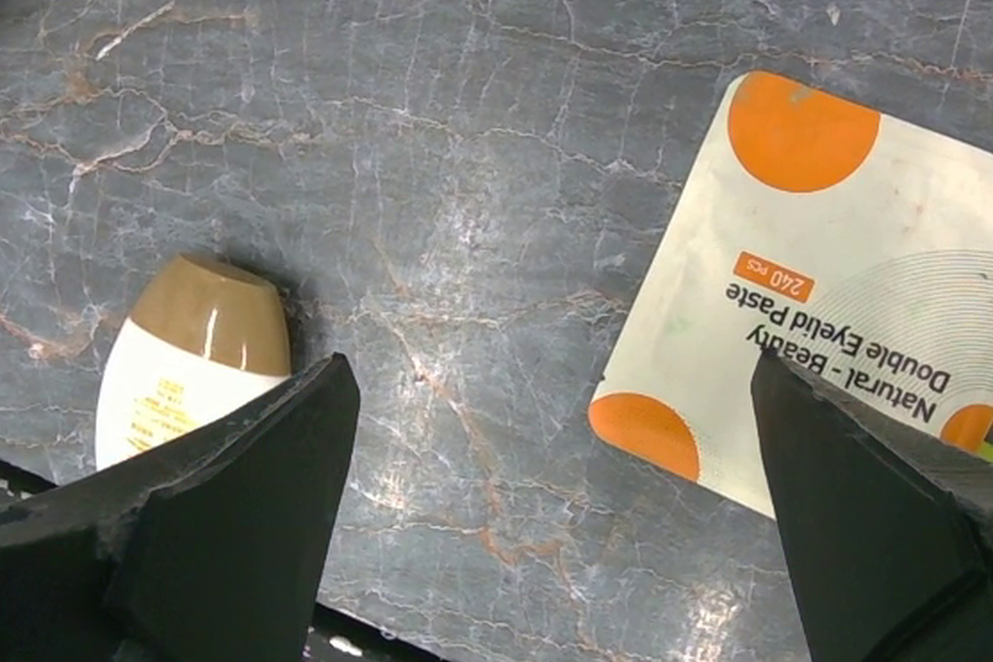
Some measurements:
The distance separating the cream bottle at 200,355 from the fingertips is 130 millimetres.
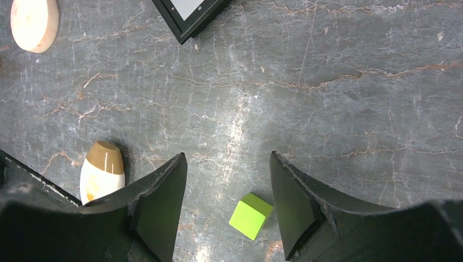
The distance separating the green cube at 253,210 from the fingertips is 64 millimetres.
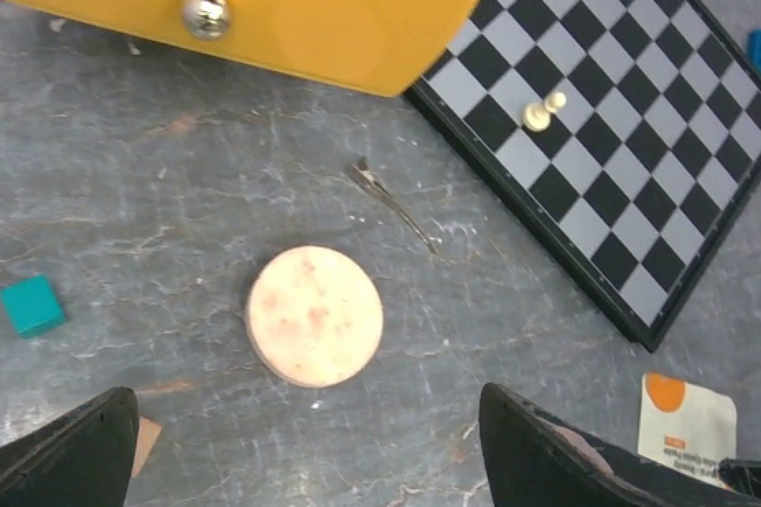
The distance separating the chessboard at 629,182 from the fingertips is 427 millimetres.
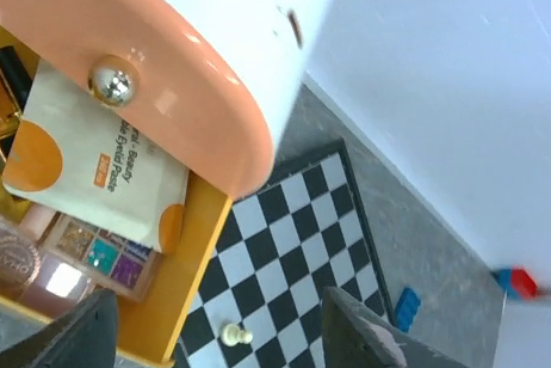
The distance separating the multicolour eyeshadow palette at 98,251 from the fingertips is 178 millimetres.
